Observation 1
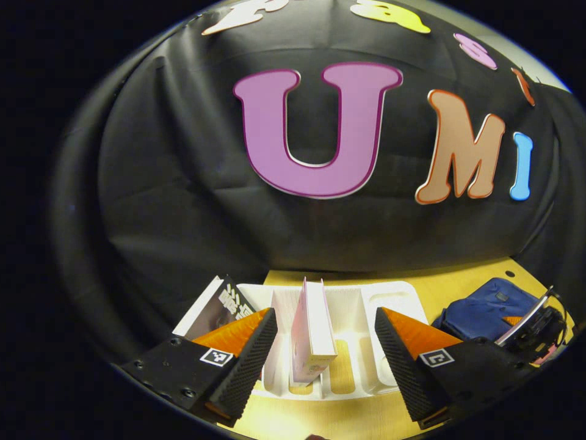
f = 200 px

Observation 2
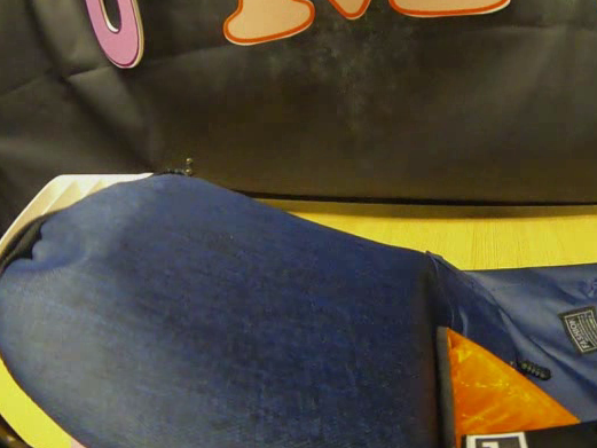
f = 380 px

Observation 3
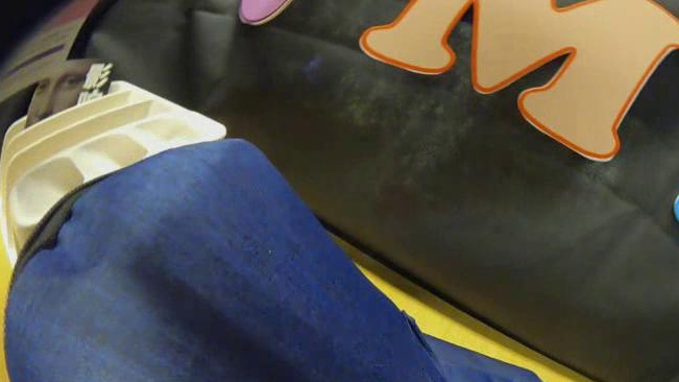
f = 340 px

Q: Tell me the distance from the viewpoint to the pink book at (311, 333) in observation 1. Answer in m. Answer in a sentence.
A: It's 0.185 m away.
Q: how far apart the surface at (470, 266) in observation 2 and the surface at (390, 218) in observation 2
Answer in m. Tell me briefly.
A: Around 0.165 m, point to point.
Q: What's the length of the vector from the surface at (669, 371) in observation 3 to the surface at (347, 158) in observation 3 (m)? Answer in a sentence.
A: It's about 0.682 m.
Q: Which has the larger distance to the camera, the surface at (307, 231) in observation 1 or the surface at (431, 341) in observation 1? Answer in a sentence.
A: That would be the surface at (307, 231) in observation 1.
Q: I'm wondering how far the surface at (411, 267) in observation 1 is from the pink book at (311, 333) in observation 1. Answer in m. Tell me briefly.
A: roughly 0.497 m
